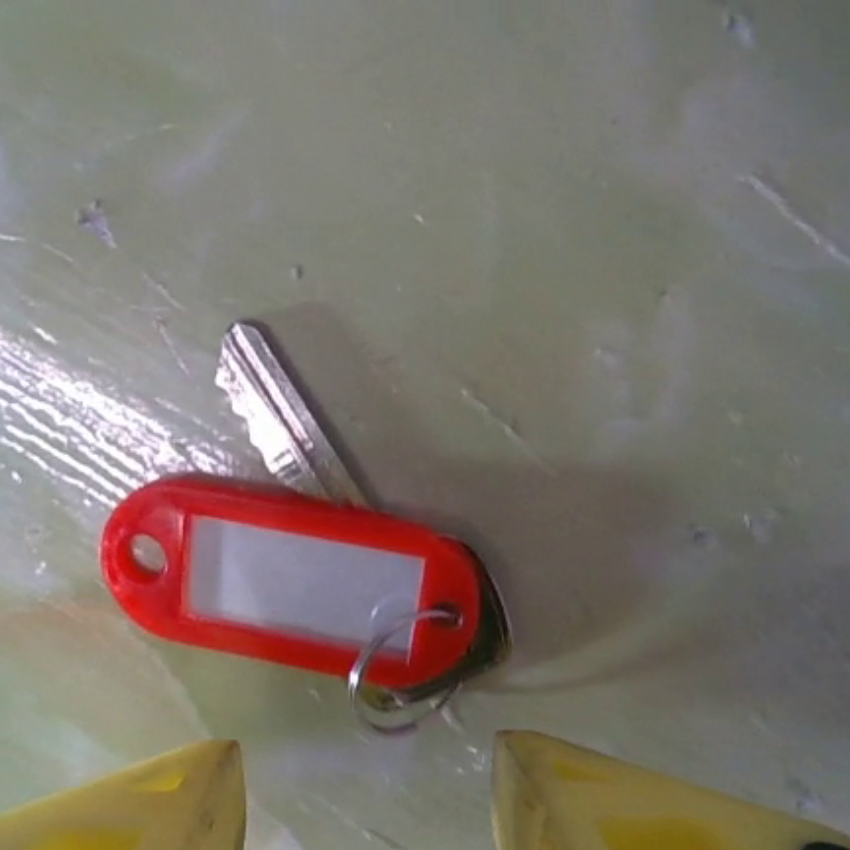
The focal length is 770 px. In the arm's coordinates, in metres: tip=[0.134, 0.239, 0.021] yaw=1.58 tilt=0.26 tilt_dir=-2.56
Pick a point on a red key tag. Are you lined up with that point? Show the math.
Red key tag: at (258, 571)
Going straight down, the gripper lands at: (378, 725)
Error right in the picture ~ -0.015 m
Error up in the picture ~ 0.022 m
Picture right, in the arm's axes = (cos(yaw), sin(yaw)) = (cos(1.58), sin(1.58)) = (-0.009, 1.000)
Picture up, in the arm's axes = (-sin(yaw), cos(yaw)) = (-1.000, -0.009)
Move = error right * picture right + error up * picture up = -0.015 * (-0.009, 1.000) + 0.022 * (-1.000, -0.009) = (-0.022, -0.015) m
New position = tip + move = (0.134, 0.239) + (-0.022, -0.015) = (0.112, 0.224) m
Distance to move = sqrt((-0.022)**2 + (-0.015)**2) = 0.027 m
Lined up (within 0.02 m)? 0.027 >= 0.02, so no
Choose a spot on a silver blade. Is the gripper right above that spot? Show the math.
Silver blade: at (284, 431)
Going straight down, the gripper lands at: (378, 725)
Error right in the picture ~ -0.011 m
Error up in the picture ~ 0.040 m
Picture right, in the arm's axes = (cos(yaw), sin(yaw)) = (cos(1.58), sin(1.58)) = (-0.009, 1.000)
Picture up, in the arm's axes = (-sin(yaw), cos(yaw)) = (-1.000, -0.009)
Move = error right * picture right + error up * picture up = -0.011 * (-0.009, 1.000) + 0.040 * (-1.000, -0.009) = (-0.040, -0.011) m
New position = tip + move = (0.134, 0.239) + (-0.040, -0.011) = (0.094, 0.228) m
Distance to move = sqrt((-0.040)**2 + (-0.011)**2) = 0.041 m
Lined up (within 0.02 m)? 0.041 >= 0.02, so no
